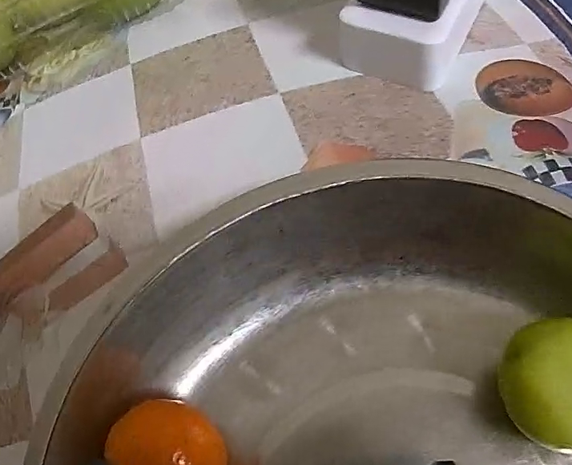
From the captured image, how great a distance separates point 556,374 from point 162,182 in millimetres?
168

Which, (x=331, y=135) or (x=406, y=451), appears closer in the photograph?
(x=406, y=451)

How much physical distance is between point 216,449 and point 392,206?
94 mm

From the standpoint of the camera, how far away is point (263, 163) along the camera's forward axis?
204mm

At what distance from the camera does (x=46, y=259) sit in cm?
19.8

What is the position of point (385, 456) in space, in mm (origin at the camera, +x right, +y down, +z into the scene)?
(32, 69, 141)

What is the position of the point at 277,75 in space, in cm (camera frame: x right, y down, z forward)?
(-0.4, -7.7, 23.1)

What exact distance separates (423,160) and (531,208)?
0.038 m

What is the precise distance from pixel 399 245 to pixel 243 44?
0.479 ft

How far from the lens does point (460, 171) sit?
15.2cm

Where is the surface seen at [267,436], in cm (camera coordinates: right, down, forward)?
(-0.6, 6.6, 14.9)

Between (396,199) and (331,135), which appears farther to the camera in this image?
(331,135)

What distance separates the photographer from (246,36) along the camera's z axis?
250mm

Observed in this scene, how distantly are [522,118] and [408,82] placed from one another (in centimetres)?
5.4

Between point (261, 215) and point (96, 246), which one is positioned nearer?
point (261, 215)

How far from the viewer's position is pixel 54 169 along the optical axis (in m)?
0.224

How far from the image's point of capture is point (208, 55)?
247 mm

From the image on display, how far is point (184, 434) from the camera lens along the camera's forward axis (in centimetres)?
12.8

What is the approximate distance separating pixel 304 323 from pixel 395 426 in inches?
1.82

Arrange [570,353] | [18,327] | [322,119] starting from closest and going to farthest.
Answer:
[570,353] < [18,327] < [322,119]

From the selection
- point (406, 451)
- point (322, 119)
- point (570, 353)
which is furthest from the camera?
point (322, 119)

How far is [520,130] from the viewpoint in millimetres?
198

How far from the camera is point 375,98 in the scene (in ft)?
0.709
